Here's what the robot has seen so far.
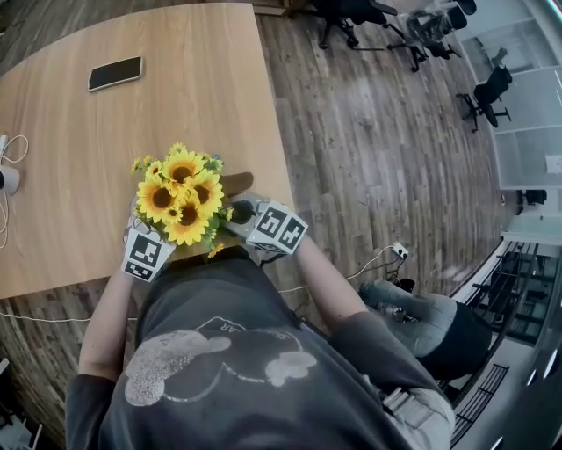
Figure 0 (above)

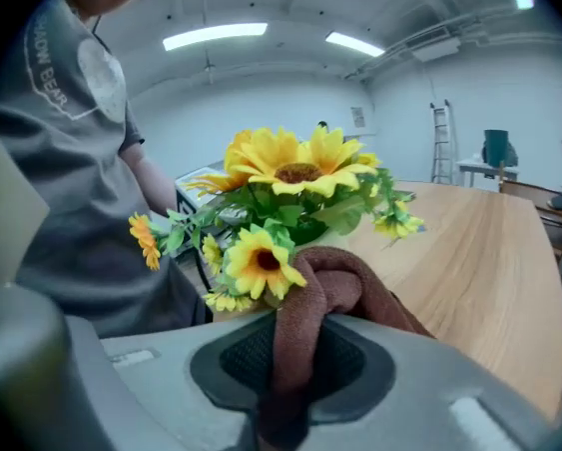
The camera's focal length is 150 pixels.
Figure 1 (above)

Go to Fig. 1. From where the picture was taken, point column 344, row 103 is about 3.05 m away.
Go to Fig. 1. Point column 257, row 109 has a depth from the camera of 2.65 m.
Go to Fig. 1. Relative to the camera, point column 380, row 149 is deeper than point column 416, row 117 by 1.29 m.
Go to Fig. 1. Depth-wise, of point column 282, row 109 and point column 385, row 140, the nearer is point column 282, row 109.
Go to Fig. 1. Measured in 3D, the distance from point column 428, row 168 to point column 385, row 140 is 1.44 m.
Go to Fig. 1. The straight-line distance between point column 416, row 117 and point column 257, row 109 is 3.62 m.
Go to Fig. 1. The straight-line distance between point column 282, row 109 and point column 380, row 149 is 2.97 m.
